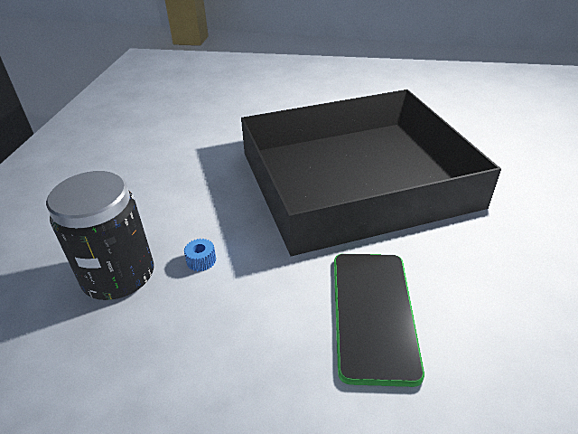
How far does the camera sit from the bin located at <361, 166>?
I'd say 25.1 inches.
The gear located at <200, 254> and the jar located at <101, 234>: which is further from the camera?
The farther one is the gear.
Which one is closer up, the spot at pixel <200, 159> or the spot at pixel <58, 234>?
the spot at pixel <58, 234>
Please report the distance between the lens and the spot at pixel <413, 129>.
27.4 inches.
